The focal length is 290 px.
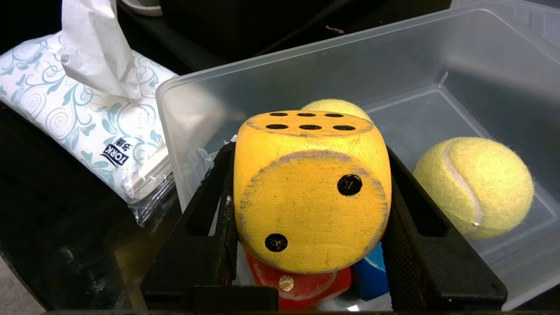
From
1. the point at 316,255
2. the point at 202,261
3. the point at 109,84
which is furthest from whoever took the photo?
the point at 109,84

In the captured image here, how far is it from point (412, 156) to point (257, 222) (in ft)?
0.599

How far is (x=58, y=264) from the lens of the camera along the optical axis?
191 mm

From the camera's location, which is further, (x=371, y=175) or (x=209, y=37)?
(x=209, y=37)

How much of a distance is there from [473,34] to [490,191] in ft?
0.433

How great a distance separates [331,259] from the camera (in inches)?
3.86

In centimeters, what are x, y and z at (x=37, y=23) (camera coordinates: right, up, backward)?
(-26.5, 15.4, -31.5)

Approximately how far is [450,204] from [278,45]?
0.709ft

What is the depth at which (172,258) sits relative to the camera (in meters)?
0.077

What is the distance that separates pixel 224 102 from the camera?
19.0cm

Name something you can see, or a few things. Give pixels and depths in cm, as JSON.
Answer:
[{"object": "patterned white tissue pack", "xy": [83, 117], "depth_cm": 20.9}]

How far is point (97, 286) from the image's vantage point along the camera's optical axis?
18.4 centimetres

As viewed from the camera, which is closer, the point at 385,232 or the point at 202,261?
the point at 202,261

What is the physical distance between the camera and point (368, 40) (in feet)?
0.649

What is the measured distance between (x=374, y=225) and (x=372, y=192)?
0.039 feet

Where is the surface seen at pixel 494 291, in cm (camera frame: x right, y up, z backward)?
(5.1, -3.0, -6.7)

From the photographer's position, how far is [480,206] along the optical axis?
147 mm

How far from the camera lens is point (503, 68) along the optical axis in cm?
20.3
